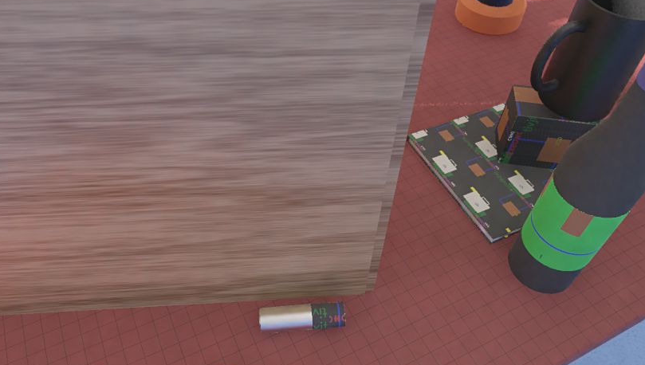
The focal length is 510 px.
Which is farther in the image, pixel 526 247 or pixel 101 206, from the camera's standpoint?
pixel 526 247

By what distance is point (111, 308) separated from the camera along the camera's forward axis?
0.440 m

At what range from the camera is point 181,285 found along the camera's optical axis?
0.420 meters

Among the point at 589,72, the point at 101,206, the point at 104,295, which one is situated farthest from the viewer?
the point at 589,72

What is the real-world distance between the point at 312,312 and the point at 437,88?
0.353 m

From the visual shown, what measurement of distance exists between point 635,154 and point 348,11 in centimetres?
22.8

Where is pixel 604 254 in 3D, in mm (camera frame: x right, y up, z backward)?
(270, -69, -491)

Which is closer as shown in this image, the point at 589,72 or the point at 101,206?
the point at 101,206

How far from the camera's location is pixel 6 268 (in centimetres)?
38.1

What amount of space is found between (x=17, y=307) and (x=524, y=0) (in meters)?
0.715

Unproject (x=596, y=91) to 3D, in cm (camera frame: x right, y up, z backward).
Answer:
(25.0, 8.3, -46.7)

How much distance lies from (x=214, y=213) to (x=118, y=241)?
0.251 feet

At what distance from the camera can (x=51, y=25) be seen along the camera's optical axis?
233mm

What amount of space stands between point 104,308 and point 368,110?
0.300m

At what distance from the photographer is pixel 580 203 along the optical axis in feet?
1.226

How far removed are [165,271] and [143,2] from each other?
0.233m

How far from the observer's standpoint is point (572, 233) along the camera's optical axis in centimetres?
39.6

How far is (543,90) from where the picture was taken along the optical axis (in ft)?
1.575

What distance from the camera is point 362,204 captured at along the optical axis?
0.355 metres

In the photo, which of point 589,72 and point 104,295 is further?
point 589,72

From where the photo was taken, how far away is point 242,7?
0.234 m

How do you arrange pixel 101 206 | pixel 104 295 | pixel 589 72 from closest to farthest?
pixel 101 206 < pixel 104 295 < pixel 589 72

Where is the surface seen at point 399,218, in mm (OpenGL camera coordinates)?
(76, -36, -512)
